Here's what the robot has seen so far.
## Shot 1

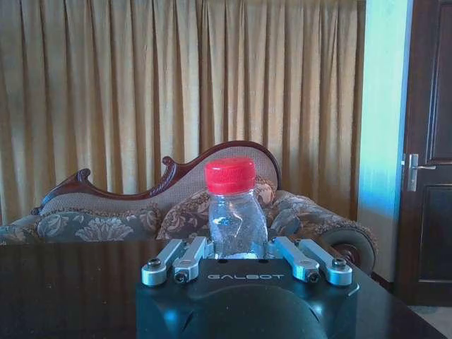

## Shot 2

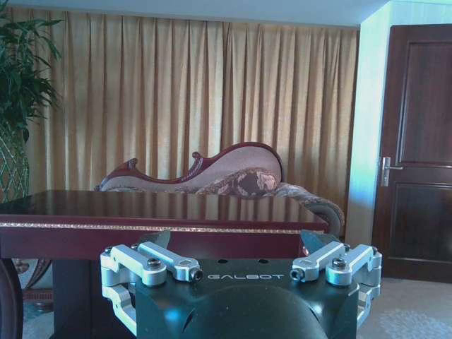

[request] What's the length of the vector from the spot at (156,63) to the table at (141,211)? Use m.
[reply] 2.38 m
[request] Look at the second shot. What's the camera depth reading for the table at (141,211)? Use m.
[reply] 1.00 m
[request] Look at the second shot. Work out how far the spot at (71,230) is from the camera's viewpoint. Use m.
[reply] 0.91 m
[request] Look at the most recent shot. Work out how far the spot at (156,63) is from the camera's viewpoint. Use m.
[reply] 2.94 m
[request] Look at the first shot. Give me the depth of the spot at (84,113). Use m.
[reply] 2.33 m
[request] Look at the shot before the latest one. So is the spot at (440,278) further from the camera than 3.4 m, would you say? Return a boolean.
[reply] false
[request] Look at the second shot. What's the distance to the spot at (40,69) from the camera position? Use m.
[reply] 2.84 m
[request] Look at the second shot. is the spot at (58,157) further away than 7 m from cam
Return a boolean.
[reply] false
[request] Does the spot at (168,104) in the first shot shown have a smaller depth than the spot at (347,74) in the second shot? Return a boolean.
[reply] true
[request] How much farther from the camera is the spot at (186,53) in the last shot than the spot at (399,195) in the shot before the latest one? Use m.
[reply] 1.16 m
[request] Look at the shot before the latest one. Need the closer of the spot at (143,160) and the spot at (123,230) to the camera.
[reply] the spot at (123,230)
